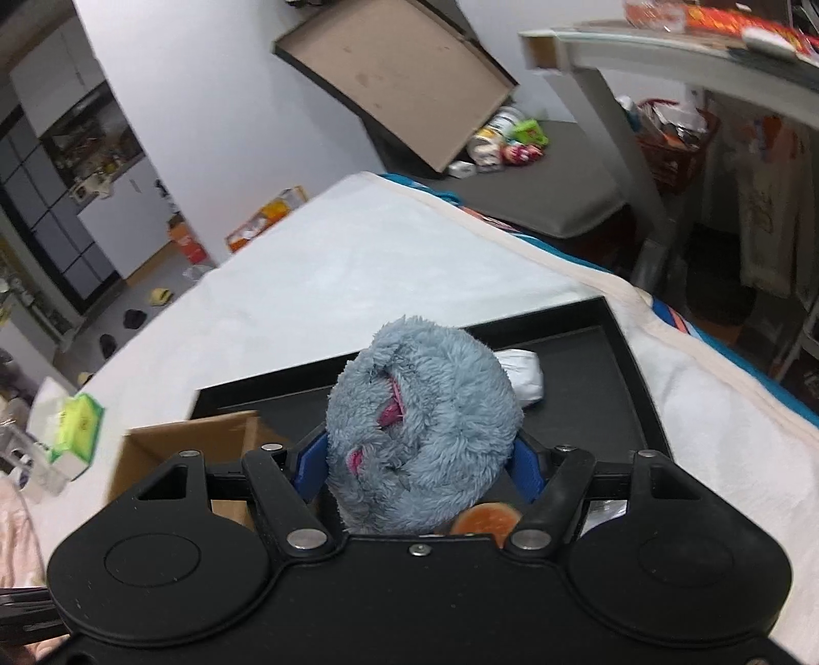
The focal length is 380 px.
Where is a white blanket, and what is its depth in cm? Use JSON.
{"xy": [376, 250], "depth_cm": 50.2}
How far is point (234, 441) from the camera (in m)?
0.235
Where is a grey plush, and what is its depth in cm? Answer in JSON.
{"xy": [425, 467], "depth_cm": 10.7}
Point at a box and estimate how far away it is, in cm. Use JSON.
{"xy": [223, 437], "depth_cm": 23.3}
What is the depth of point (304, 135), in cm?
141.5
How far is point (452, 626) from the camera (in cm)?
3.9
